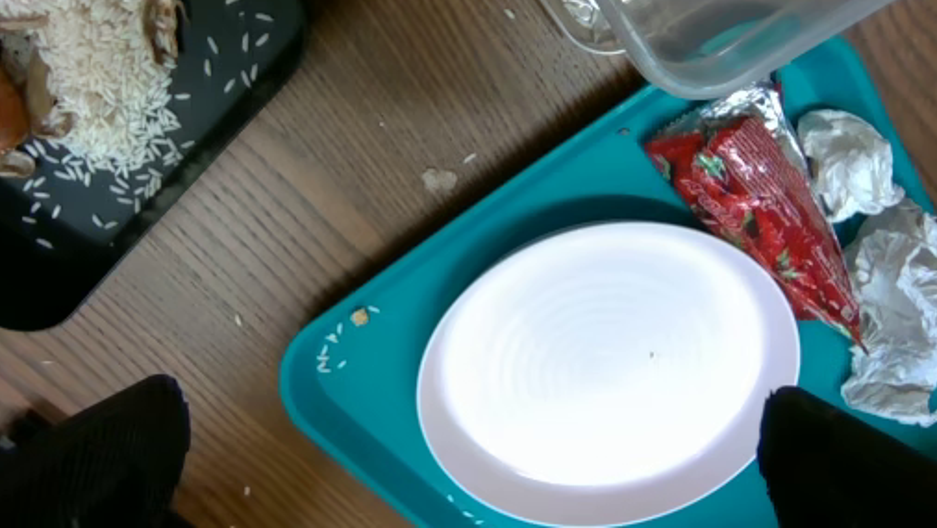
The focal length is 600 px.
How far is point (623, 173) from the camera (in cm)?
26.8
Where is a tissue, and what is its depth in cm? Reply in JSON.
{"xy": [915, 269], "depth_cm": 25.3}
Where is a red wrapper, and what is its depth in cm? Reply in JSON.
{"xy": [719, 156], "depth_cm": 24.1}
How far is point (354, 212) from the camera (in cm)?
27.3
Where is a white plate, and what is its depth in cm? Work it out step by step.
Location: (612, 352)
Endpoints: (421, 374), (797, 374)
Apparent size = 797 - 421 = 376 px
Physical size ~ 18.5 cm
Depth = focal length * physical size / apparent size = 600 * 18.5 / 376 = 29.5 cm
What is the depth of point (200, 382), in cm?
30.6
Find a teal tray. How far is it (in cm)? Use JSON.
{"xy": [595, 182], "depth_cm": 26.9}
